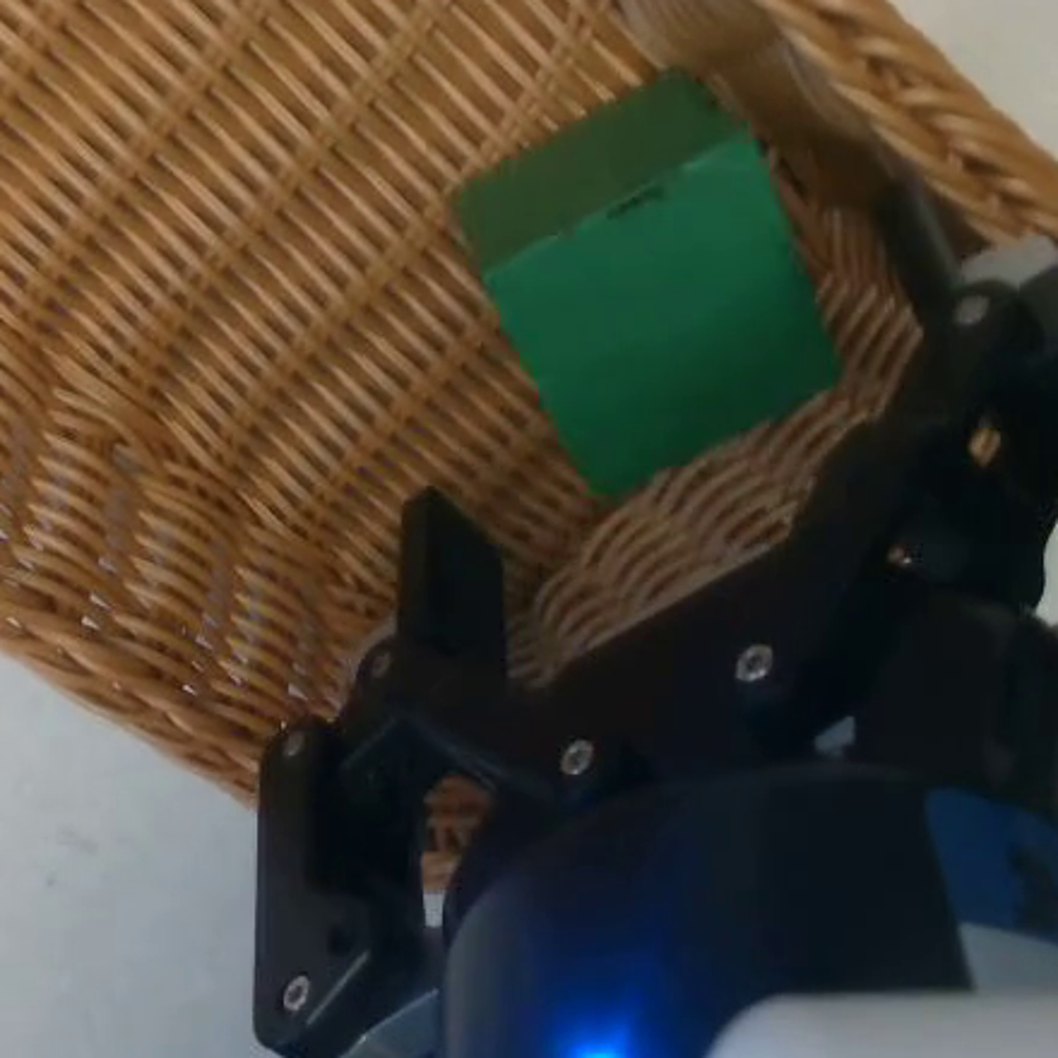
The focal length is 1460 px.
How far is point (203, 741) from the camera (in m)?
0.299
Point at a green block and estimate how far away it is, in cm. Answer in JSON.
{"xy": [645, 280], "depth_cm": 24.2}
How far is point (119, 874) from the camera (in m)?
0.402
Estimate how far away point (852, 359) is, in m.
0.297
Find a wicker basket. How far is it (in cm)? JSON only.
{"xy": [94, 321], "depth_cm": 29.8}
